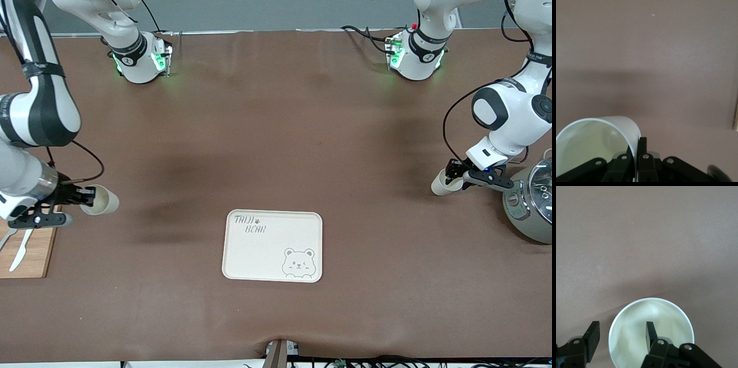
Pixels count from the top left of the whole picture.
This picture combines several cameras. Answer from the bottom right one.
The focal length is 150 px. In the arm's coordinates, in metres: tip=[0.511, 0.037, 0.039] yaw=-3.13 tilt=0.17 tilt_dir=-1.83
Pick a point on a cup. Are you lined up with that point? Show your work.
Cup: at (664, 313)
Where the gripper would land: (622, 326)
Offset right in the picture ≈ 0.058 m
Offset up in the picture ≈ 0.016 m
Picture right, in the arm's axes = (cos(yaw), sin(yaw)) = (cos(-3.13), sin(-3.13)) = (-1.000, -0.012)
Picture up, in the arm's axes = (-sin(yaw), cos(yaw)) = (0.012, -1.000)
Move = offset right × picture right + offset up × picture up = 0.058 × (-1.000, -0.012) + 0.016 × (0.012, -1.000) = (-0.058, -0.017) m
New position = tip + move = (0.511, 0.037) + (-0.058, -0.017) = (0.453, 0.020) m
Distance to move = √((-0.058)² + (-0.017)²) = 0.060 m
Lined up (within 0.02 m)? 0.060 ≥ 0.02, so no
